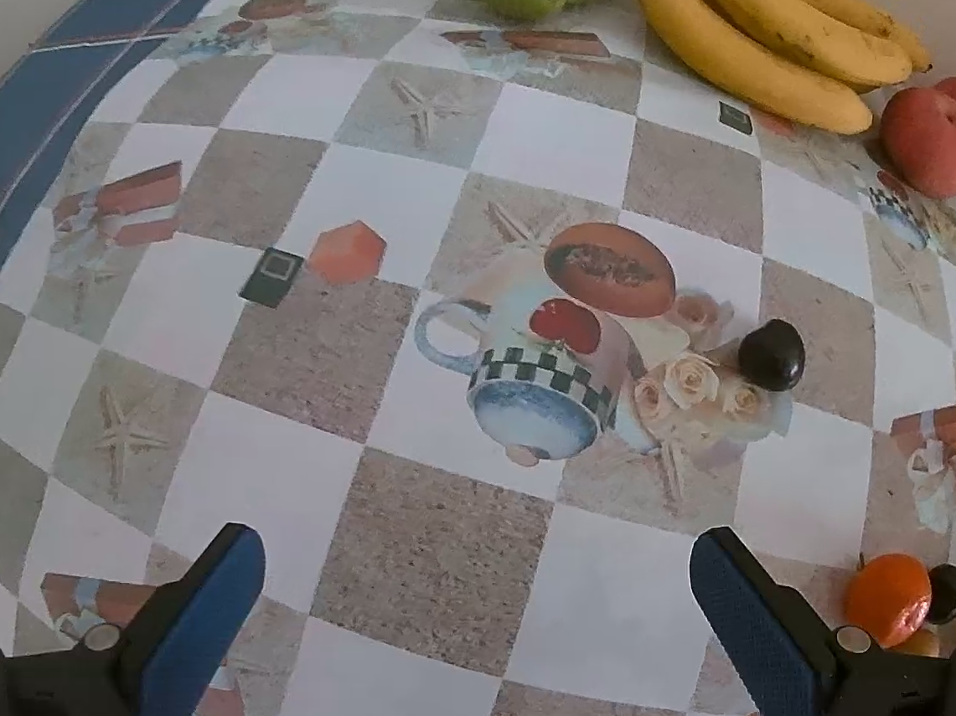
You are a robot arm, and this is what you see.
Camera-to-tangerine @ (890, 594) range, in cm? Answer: 12.6 centimetres
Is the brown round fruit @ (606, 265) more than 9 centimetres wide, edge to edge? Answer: no
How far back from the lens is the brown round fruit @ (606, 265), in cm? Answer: 19.6 centimetres
